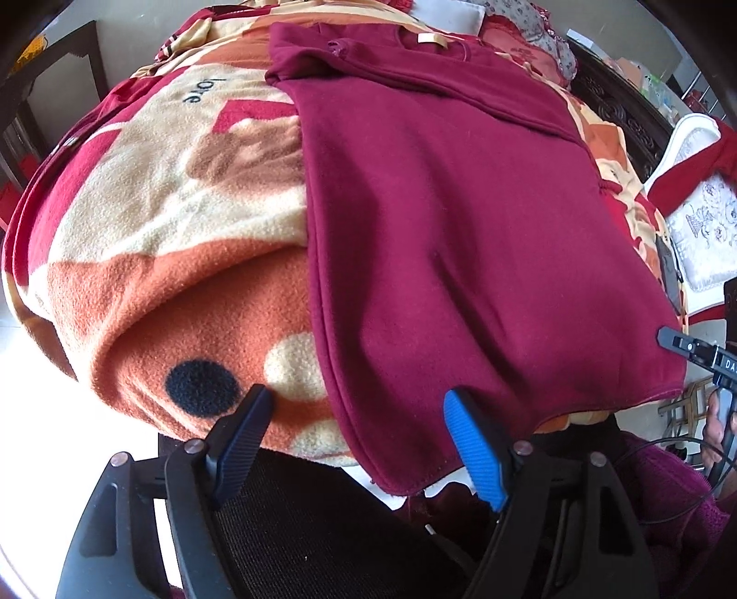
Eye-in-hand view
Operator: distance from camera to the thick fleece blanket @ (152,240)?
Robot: 10.7 centimeters.
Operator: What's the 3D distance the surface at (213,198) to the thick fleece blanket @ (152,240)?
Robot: 4.4 centimeters.
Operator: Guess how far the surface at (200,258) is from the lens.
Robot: 10.0 centimeters.
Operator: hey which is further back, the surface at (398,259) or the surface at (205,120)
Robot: The surface at (205,120).
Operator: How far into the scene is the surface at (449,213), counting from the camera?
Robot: 14.1 centimeters.
